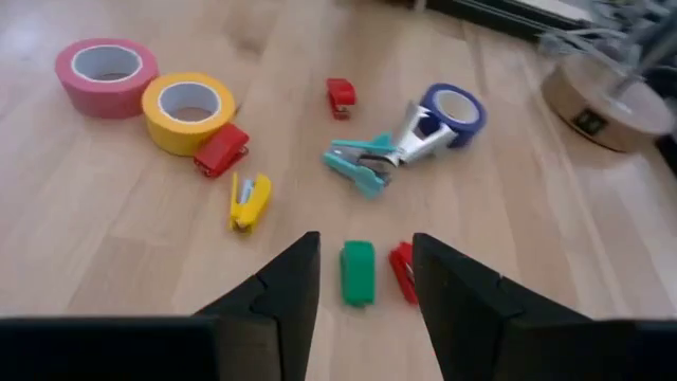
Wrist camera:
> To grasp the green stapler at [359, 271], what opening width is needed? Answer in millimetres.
20 millimetres
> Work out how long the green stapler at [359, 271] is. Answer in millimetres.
40 millimetres
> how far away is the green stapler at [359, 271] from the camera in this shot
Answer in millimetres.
207 millimetres
